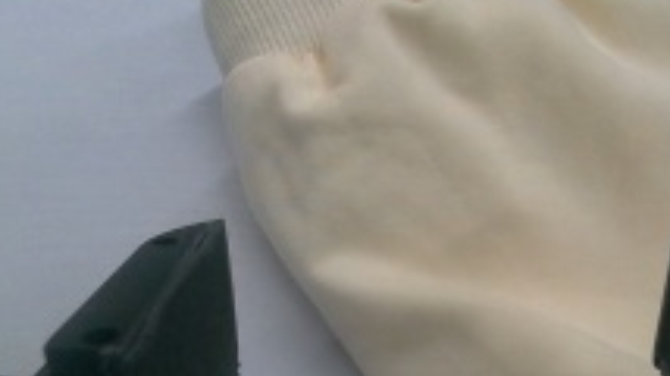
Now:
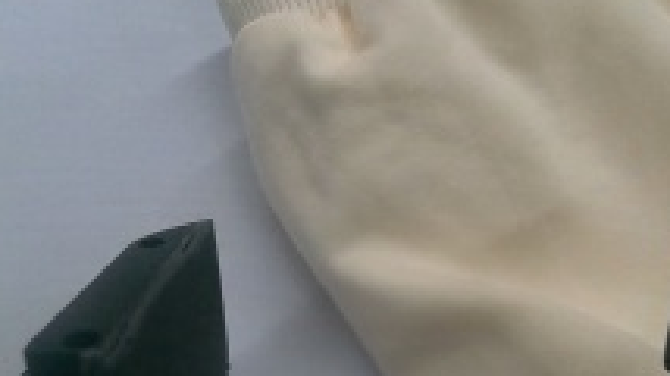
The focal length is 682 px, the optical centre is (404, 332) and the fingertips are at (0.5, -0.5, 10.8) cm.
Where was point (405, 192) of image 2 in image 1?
[375, 209]
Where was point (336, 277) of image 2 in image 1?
[317, 285]
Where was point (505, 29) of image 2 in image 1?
[460, 66]
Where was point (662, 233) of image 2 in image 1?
[610, 242]
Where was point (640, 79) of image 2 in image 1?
[581, 105]
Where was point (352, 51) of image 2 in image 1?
[326, 88]
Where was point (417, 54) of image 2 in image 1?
[383, 90]
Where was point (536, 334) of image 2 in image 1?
[500, 333]
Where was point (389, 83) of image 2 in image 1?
[358, 115]
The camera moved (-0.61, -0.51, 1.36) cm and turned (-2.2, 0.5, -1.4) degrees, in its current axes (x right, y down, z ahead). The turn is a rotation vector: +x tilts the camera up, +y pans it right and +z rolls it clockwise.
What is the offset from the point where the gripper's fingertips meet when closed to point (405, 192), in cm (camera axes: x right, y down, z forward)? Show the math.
In image 1: (375, 209)
Lens distortion: small
Without the rotation = (375, 209) rotated by (2.2, -0.5, 1.4) degrees = (372, 181)
Disparity in x = 372 - 405 = -33 px
Pixels from centre = 372 - 404 = -32 px
Depth = (focal length × move right - pixels from centre × move ahead) / disparity = (682 × (-0.61) - (-32) × 1.36) / (-33) = (-416.02 - (-43.52)) / (-33) = -372.5 / (-33) = 11.3 cm
Right of the camera = (x - centre x) × depth / focal length = (405 - 404) × 11.3 / 682 = 0.0 cm
Down from the camera = (y - centre y) × depth / focal length = (192 - 332) × 11.3 / 682 = -2.3 cm
Offset = (right, down, depth) - fingertips = (0.0, -2.3, 11.3) - (0.5, -0.5, 10.8) = (-0.5, -1.8, 0.5) cm
Would closing now pinch that exact spot? maybe
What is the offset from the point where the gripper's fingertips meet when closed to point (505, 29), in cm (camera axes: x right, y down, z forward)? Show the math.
In image 1: (460, 66)
Lens distortion: small
Without the rotation = (460, 66) rotated by (2.2, -0.5, 1.4) degrees = (462, 37)
Disparity in x = 462 - 505 = -43 px
Pixels from centre = 462 - 404 = 58 px
Depth = (focal length × move right - pixels from centre × move ahead) / disparity = (682 × (-0.61) - 58 × 1.36) / (-43) = (-416.02 - 78.88) / (-43) = -494.9 / (-43) = 11.5 cm
Right of the camera = (x - centre x) × depth / focal length = (505 - 404) × 11.5 / 682 = 1.7 cm
Down from the camera = (y - centre y) × depth / focal length = (29 - 332) × 11.5 / 682 = -5.1 cm
Offset = (right, down, depth) - fingertips = (1.7, -5.1, 11.5) - (0.5, -0.5, 10.8) = (1.2, -4.6, 0.7) cm
Would closing now pinch that exact spot? no
